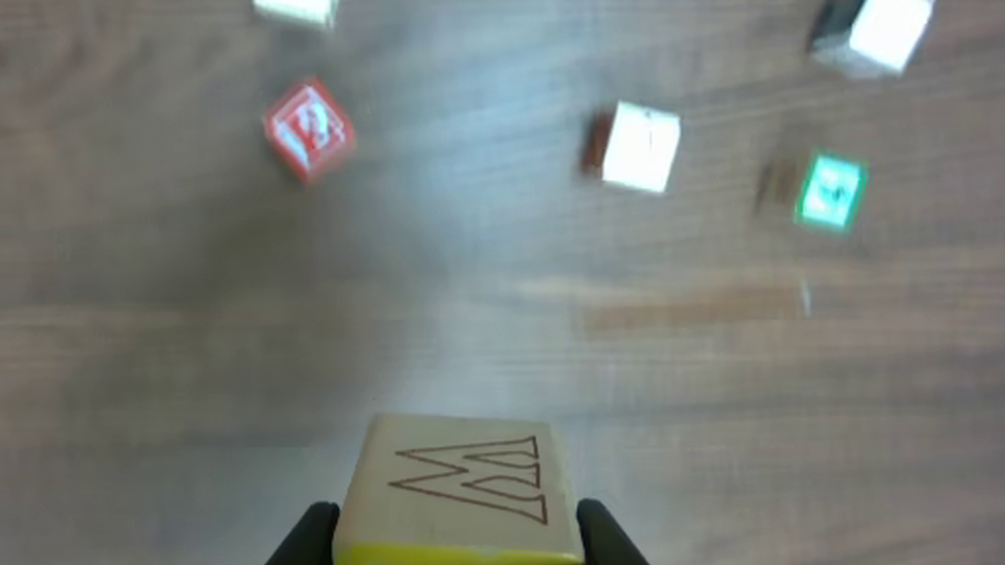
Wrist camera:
Which way would a fan aimed from the green block at (829,189) at the white block at (644,148) push the air, right or left as seen by the camera? -> left
Which is horizontally closer to the right edge of the image, the green block at (829,189) or the white block at (644,148)? -> the green block
